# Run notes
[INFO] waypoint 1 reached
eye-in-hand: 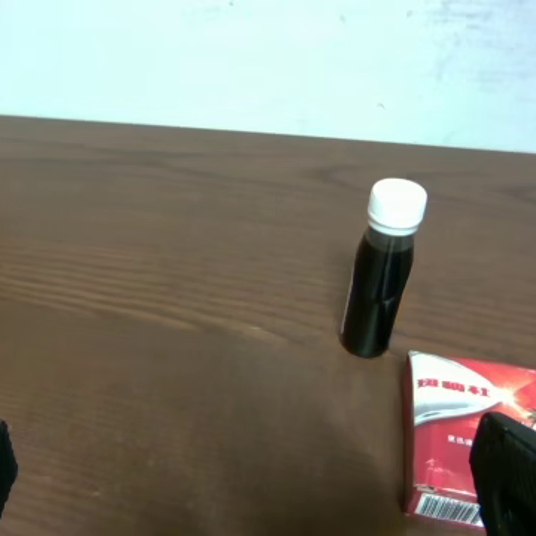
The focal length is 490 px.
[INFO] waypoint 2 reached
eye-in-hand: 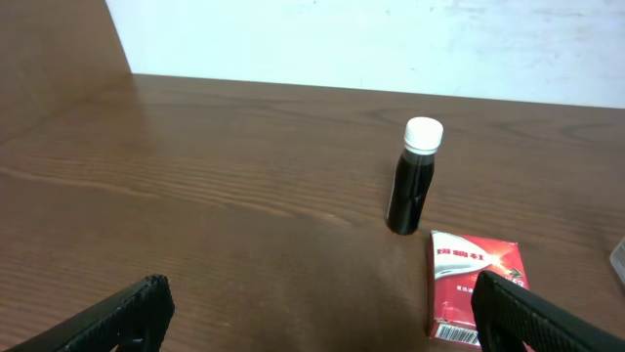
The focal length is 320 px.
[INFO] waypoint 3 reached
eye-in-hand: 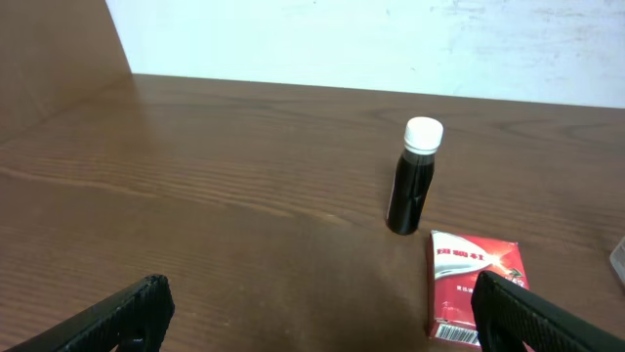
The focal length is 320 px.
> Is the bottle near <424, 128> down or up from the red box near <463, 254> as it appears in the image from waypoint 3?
up
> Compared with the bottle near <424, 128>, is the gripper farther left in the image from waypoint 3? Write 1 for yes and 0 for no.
1
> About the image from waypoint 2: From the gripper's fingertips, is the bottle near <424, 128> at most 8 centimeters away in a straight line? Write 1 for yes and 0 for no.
0
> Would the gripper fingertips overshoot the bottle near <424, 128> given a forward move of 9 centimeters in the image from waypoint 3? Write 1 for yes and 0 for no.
0
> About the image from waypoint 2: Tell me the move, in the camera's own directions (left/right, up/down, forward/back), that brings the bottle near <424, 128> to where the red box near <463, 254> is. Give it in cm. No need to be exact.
right: 3, then down: 10, then forward: 0
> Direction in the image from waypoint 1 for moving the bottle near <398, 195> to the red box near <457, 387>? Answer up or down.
down
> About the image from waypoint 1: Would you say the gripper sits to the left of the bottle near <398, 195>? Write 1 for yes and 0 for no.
1
